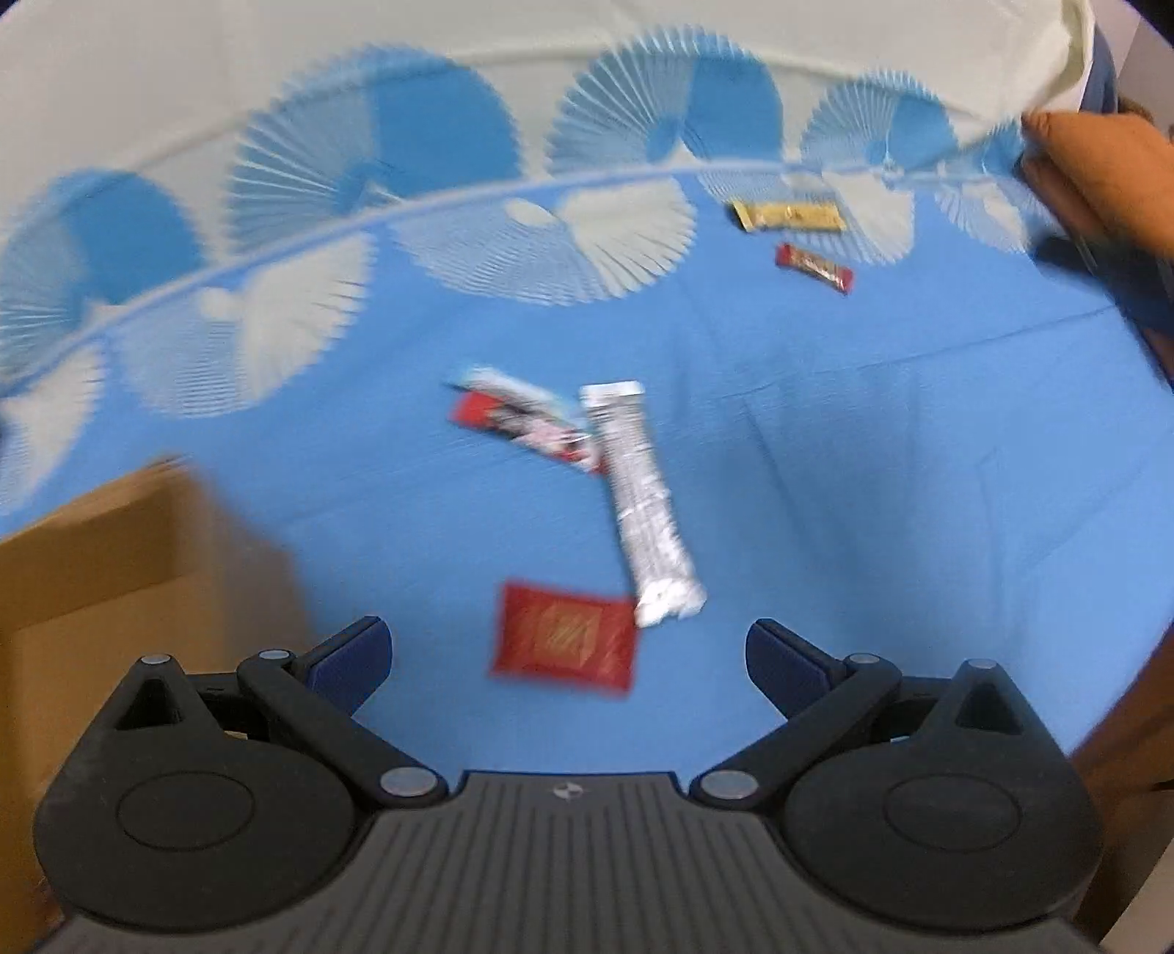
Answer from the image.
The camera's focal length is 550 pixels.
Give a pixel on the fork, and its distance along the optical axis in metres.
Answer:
not in frame
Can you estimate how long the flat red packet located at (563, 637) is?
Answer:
0.077 m
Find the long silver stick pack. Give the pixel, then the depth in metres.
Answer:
(643, 503), 0.323 m
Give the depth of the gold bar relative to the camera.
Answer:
0.442 m
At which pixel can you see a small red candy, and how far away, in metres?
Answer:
(815, 268), 0.415 m
